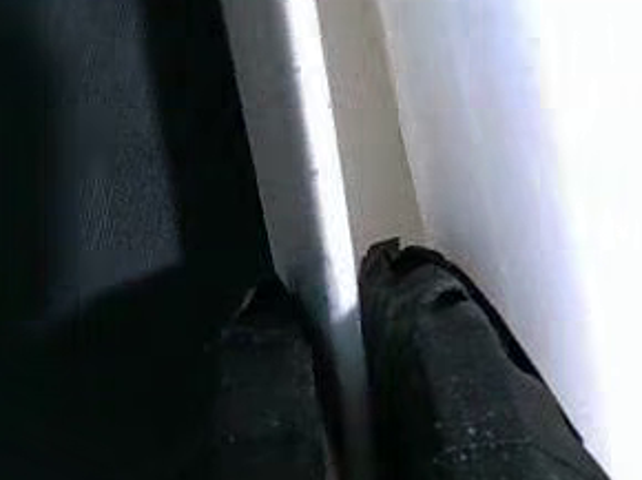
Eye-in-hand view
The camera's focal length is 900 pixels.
How far back from the lens is the spot at pixel [153, 94] (inches)? Roughly is fine. Write numbers in words.
Answer: Five inches.
please estimate depth for the spot at pixel [430, 273]
Use inches. Roughly is fine. Write numbers in words.
Answer: Three inches.
How far off is the spot at pixel [463, 478] from the spot at pixel [430, 273] (inches)? Roughly is fine. Write numbers in words.
Answer: One inch.
